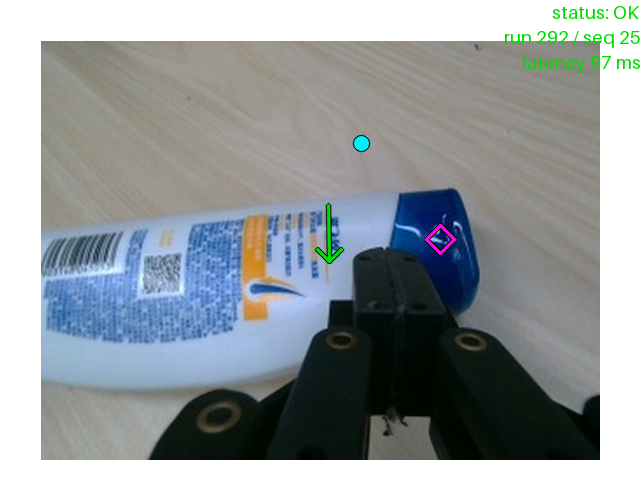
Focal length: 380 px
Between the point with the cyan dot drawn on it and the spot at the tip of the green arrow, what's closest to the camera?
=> the spot at the tip of the green arrow
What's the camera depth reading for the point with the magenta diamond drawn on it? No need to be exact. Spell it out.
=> one hundred two millimetres
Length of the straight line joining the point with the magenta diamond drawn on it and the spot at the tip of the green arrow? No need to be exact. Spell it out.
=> thirty-one millimetres
